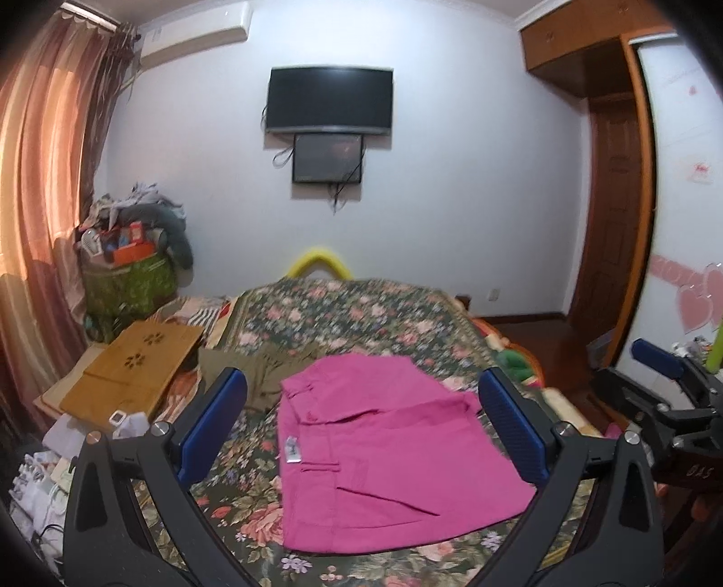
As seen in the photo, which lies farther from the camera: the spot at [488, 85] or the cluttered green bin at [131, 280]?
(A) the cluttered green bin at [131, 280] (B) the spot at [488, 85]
(B) the spot at [488, 85]
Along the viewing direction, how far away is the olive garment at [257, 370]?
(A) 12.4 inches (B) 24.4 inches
(B) 24.4 inches
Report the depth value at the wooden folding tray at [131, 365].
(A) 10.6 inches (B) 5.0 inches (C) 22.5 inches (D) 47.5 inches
(C) 22.5 inches
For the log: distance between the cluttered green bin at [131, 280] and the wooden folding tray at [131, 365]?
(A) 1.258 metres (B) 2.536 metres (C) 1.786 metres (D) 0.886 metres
(D) 0.886 metres
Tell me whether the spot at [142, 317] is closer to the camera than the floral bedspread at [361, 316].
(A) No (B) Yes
(A) No
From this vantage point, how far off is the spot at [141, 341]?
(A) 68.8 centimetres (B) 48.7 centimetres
(A) 68.8 centimetres
